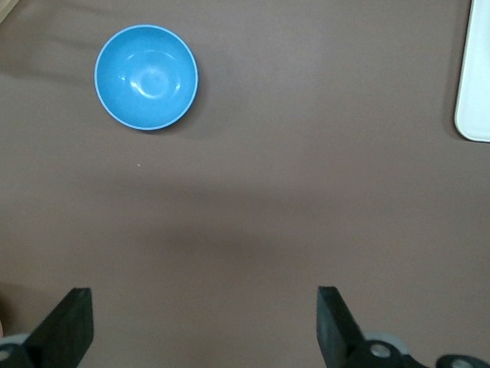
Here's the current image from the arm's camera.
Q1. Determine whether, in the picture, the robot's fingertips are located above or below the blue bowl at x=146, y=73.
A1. below

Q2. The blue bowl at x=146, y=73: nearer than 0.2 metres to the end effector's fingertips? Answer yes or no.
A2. no

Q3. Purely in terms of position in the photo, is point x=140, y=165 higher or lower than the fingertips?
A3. higher

